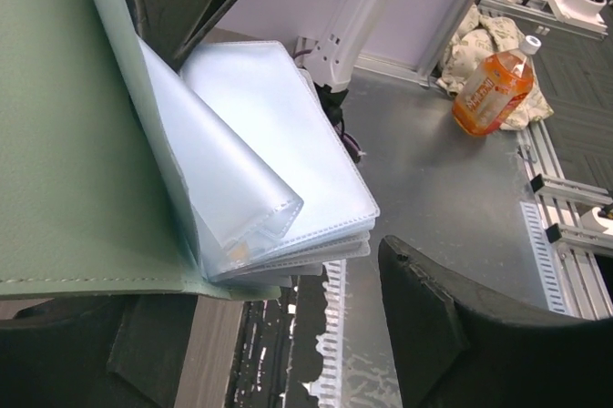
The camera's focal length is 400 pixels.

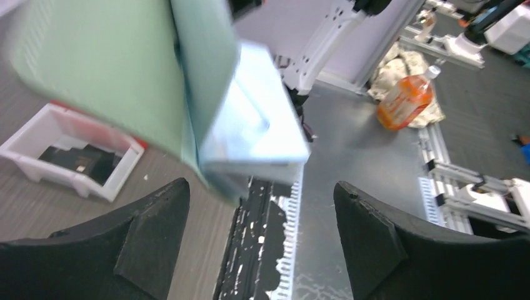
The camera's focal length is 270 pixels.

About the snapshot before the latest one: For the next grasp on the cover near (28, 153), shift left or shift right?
left
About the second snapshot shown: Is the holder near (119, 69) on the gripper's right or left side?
left
